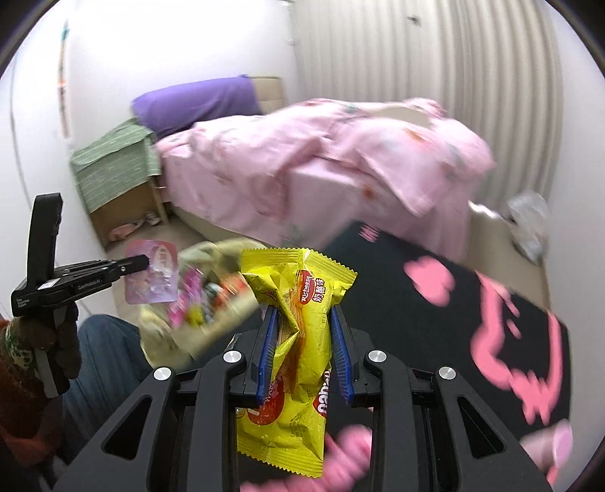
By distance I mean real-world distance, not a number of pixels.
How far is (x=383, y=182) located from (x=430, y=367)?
1.048 feet

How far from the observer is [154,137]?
3.929 feet

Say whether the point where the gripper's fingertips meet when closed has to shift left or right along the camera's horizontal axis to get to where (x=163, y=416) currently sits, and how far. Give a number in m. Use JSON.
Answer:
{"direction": "left", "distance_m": 0.042}

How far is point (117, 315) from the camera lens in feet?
2.874

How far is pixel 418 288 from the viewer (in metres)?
0.306

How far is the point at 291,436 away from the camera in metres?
0.083

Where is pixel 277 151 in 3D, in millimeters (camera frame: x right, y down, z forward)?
(-65, -260, 554)

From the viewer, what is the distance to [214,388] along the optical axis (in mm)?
60

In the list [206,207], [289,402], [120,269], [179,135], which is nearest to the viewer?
[289,402]

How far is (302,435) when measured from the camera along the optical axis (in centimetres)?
8.3

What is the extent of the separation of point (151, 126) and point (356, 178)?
1.745 m

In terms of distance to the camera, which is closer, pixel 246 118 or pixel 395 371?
pixel 395 371

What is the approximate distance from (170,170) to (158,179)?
0.777ft

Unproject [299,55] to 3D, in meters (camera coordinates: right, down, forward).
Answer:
(-0.040, -2.342, 2.011)

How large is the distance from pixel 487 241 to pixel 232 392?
175.2 cm

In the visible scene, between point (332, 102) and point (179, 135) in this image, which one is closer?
point (332, 102)

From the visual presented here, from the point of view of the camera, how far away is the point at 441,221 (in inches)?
15.46

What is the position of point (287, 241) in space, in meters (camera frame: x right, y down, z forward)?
(-0.048, -0.039, 0.703)

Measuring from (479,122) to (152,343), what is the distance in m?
2.275

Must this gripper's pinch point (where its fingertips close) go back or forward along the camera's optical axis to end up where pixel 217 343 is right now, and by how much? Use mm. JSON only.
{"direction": "forward", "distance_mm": 114}

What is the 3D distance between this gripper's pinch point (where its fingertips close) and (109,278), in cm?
19.8

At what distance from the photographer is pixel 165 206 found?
1652 millimetres

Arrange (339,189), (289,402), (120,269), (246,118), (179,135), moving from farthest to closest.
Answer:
(179,135) → (246,118) → (339,189) → (120,269) → (289,402)

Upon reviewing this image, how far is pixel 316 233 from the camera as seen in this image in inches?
23.60

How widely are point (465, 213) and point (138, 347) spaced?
30.61 inches

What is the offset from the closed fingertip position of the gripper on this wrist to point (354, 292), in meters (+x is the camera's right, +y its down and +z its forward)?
(0.067, 0.014, 0.173)
